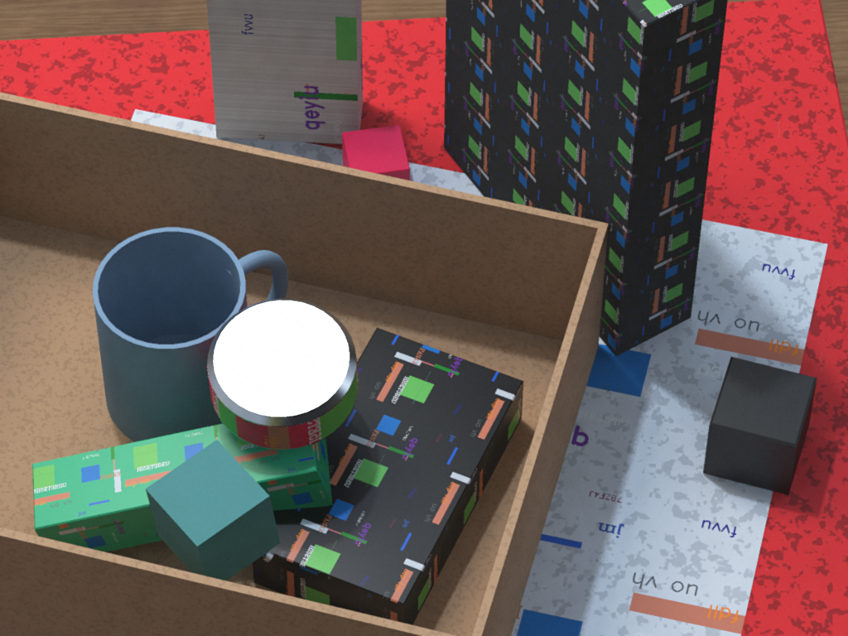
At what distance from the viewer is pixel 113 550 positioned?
75.65 inches

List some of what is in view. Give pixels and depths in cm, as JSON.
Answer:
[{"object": "block", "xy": [213, 513], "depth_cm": 181.4}]

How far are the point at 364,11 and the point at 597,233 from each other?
1.211 m

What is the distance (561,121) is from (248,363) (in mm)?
237

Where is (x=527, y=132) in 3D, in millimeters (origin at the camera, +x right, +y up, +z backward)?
(63, 111, -1990)

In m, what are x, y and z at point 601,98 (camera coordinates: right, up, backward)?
(0.101, 0.125, -1.873)

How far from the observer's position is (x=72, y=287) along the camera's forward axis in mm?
2051

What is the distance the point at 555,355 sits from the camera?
202.2cm

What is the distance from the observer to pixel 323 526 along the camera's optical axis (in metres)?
1.898

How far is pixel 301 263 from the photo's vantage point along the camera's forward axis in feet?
6.688

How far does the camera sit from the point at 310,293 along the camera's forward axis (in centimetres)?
204.9

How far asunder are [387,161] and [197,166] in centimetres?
13.9

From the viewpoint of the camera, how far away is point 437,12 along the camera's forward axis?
310.6cm

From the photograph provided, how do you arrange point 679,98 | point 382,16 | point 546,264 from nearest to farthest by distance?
point 679,98, point 546,264, point 382,16

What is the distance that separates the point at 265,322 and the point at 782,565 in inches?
13.23

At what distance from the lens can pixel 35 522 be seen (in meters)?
1.898

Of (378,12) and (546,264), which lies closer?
(546,264)
